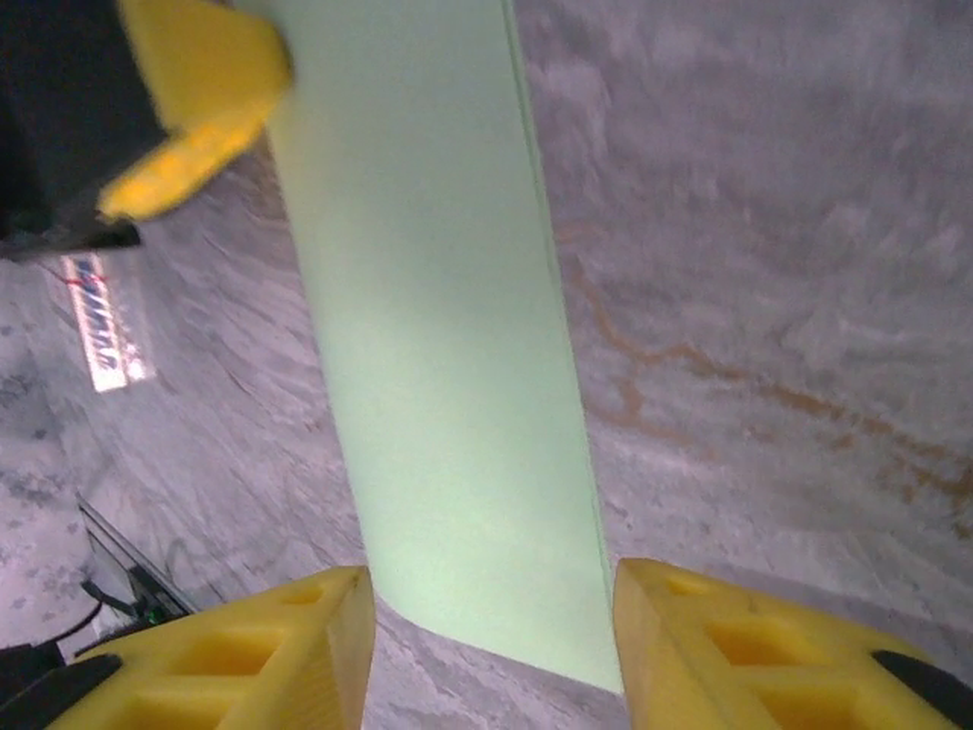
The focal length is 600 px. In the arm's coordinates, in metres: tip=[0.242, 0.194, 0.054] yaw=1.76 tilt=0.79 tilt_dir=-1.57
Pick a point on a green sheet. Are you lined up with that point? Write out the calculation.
Green sheet: at (403, 133)
Where the gripper would land if lowered straight down: (634, 494)
Offset right in the picture ≈ -0.063 m
Offset up in the picture ≈ 0.073 m
Picture right, in the arm's axes = (cos(yaw), sin(yaw)) = (cos(1.76), sin(1.76)) = (-0.188, 0.982)
Picture up, in the arm's axes = (-sin(yaw), cos(yaw)) = (-0.982, -0.188)
Move = offset right × picture right + offset up × picture up = -0.063 × (-0.188, 0.982) + 0.073 × (-0.982, -0.188) = (-0.060, -0.076) m
New position = tip + move = (0.242, 0.194) + (-0.060, -0.076) = (0.182, 0.118) m
Distance to move = √((-0.060)² + (-0.076)²) = 0.097 m
Lined up (within 0.02 m)? 0.097 ≥ 0.02, so no
